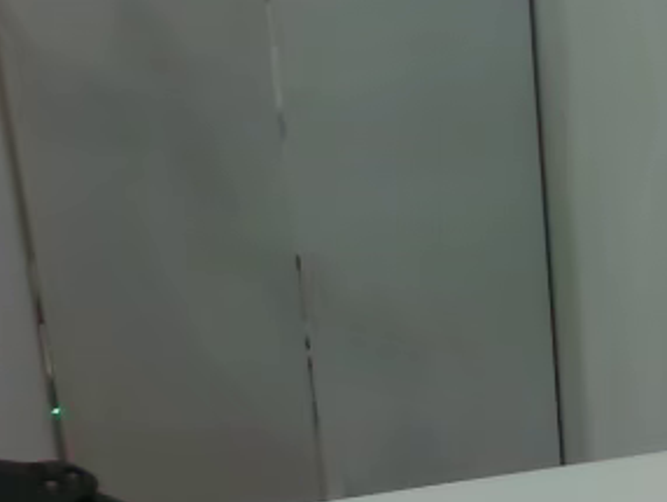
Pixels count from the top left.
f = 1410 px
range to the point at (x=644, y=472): 28.9 inches
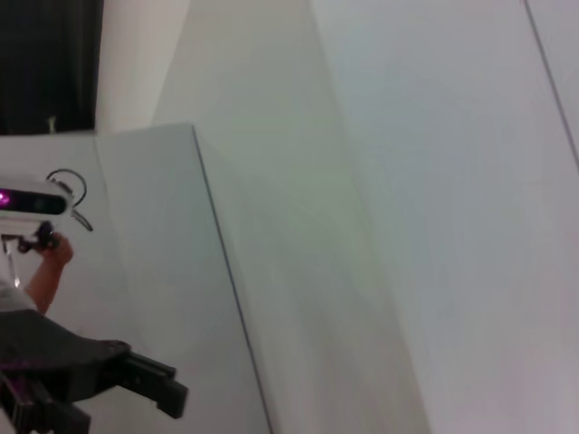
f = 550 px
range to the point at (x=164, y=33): 81.1 inches
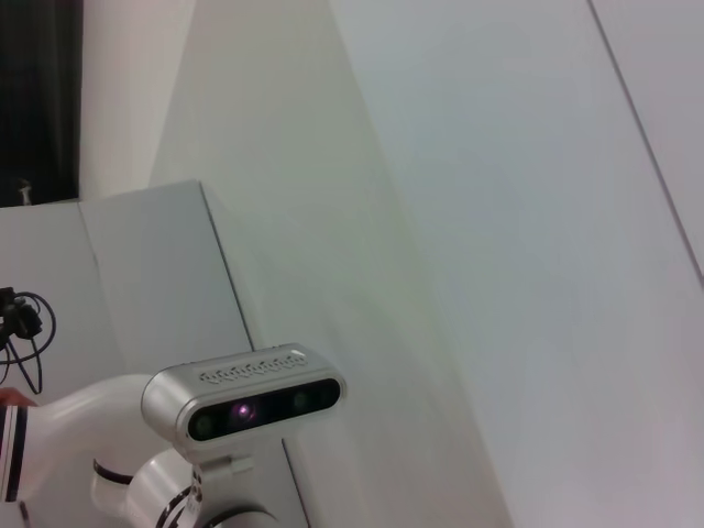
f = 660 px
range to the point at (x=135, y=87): 90.3 inches
